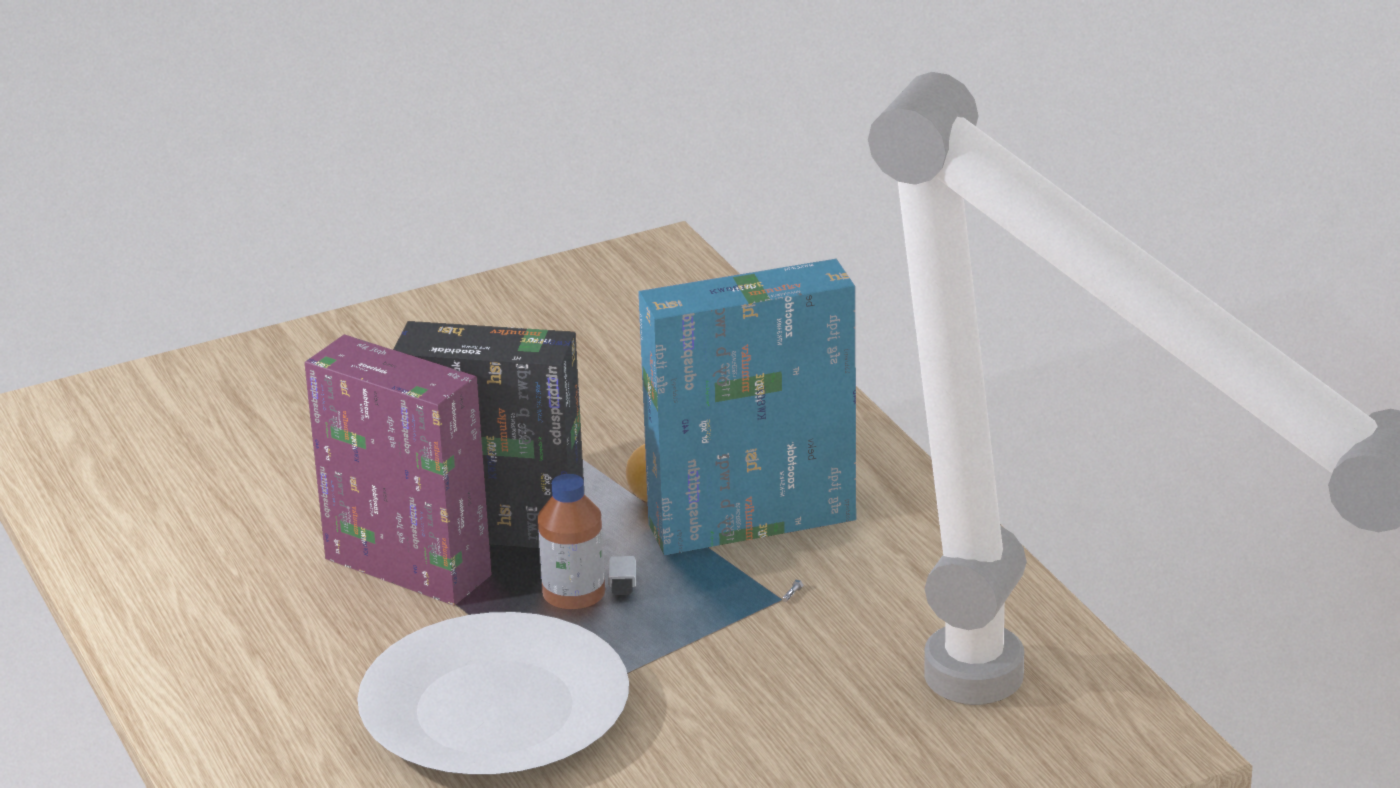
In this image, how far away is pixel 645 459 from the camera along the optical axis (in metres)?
3.186

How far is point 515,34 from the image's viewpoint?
5721 millimetres

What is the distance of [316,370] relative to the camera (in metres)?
3.027

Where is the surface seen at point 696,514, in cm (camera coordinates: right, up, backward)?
(-0.3, -11.7, -312.2)

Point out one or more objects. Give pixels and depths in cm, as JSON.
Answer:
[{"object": "bottle", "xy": [571, 546], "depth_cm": 302.6}, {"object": "plug", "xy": [622, 574], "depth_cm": 308.7}]

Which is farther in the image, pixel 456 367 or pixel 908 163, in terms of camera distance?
pixel 456 367

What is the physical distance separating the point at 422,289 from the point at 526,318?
0.456ft

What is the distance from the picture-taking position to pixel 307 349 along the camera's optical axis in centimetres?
349.9

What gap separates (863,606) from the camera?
3.056 m

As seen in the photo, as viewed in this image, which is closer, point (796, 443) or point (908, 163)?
point (908, 163)

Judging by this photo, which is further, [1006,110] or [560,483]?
[1006,110]

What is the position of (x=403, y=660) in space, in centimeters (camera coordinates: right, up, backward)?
(-27.3, -24.6, -297.2)

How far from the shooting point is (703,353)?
3032 millimetres

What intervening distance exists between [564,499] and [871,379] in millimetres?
1701

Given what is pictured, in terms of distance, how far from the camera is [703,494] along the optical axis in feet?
10.213

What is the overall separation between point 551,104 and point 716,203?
1.531 feet

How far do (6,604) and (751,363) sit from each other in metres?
1.560

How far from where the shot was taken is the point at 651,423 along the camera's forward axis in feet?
10.133
